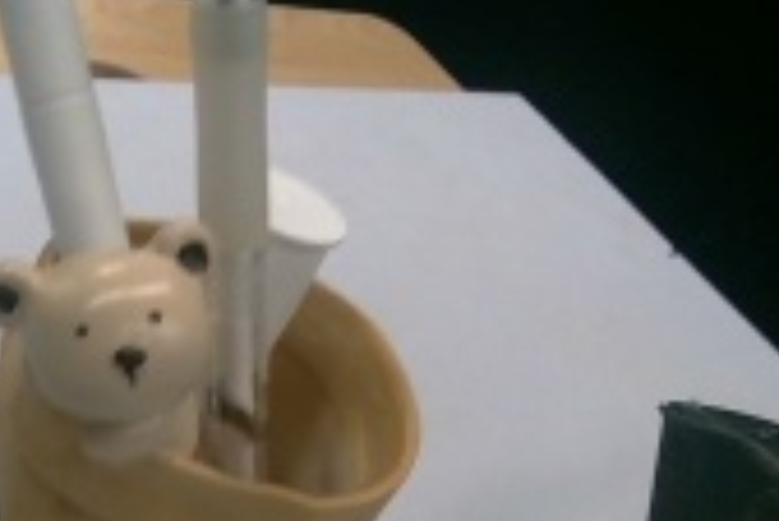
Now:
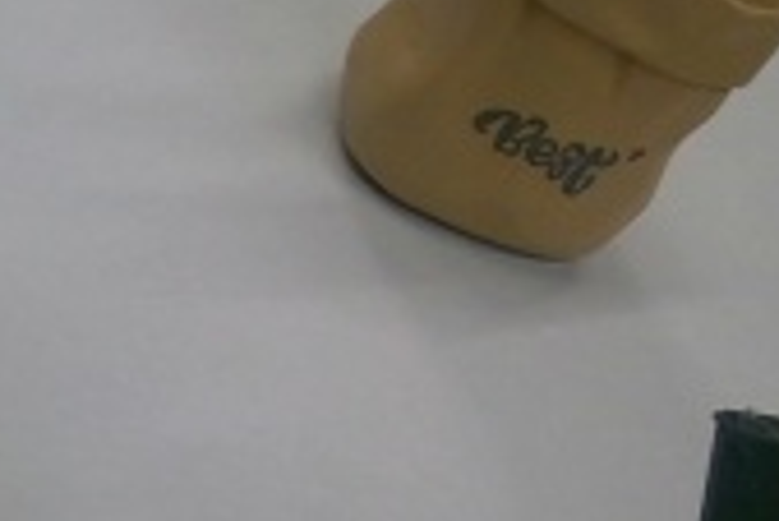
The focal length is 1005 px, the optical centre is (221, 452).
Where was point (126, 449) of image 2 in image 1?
out of view
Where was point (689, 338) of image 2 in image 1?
out of view
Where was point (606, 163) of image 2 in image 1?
out of view
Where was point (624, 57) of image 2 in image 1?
out of view
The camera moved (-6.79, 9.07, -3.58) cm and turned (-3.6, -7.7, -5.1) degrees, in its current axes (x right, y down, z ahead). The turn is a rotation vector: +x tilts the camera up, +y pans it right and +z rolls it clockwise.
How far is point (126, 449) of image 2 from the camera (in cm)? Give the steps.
In image 1: out of view, so can't triangulate
Estimated depth ≈ 18.1 cm
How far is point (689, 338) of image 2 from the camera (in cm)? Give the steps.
In image 1: out of view, so can't triangulate
Estimated depth ≈ 26.8 cm
